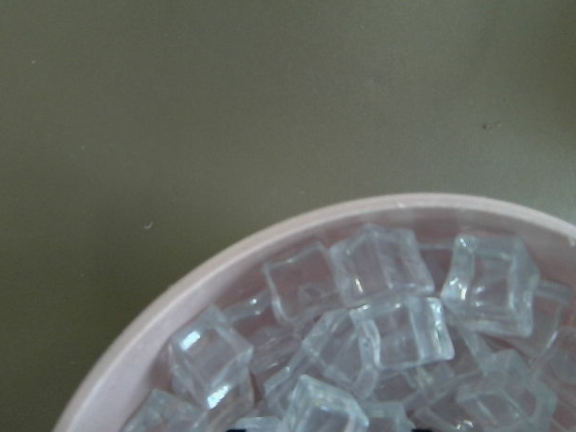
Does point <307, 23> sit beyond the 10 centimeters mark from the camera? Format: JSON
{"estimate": true}

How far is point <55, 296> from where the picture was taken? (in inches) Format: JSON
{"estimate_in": 7.6}

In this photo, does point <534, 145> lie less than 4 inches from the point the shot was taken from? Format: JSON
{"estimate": false}

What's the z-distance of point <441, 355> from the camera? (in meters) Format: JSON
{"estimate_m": 0.146}

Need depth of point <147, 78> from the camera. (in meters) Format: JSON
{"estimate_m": 0.197}

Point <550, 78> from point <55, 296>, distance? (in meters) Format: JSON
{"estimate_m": 0.261}

